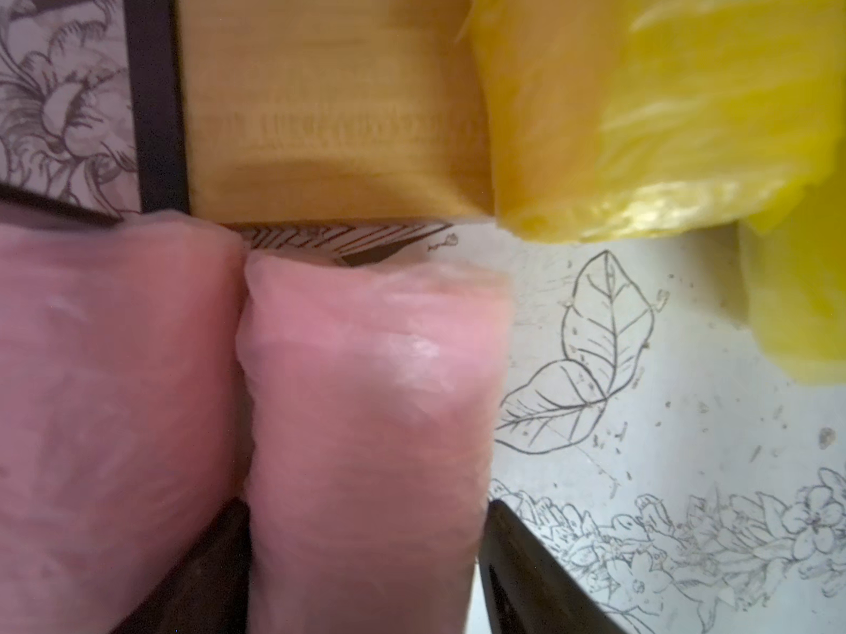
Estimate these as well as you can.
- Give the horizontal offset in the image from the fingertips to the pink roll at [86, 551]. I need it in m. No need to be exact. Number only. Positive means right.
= -0.05
